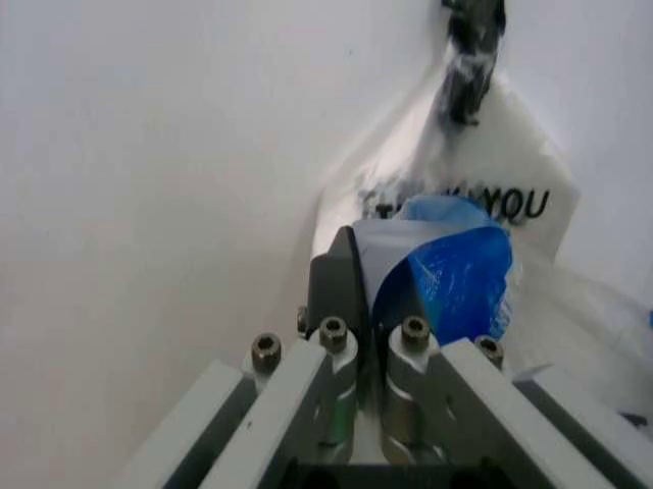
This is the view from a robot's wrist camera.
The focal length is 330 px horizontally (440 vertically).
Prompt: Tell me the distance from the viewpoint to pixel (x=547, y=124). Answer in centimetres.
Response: 40.4 centimetres

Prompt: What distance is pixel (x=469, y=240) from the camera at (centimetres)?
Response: 13.5 centimetres

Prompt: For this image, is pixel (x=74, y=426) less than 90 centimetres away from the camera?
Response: yes

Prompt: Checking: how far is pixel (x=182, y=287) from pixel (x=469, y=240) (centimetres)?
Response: 34.7 centimetres

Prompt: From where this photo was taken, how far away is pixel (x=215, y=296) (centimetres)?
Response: 40.4 centimetres

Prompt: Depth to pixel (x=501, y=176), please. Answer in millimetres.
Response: 395 millimetres

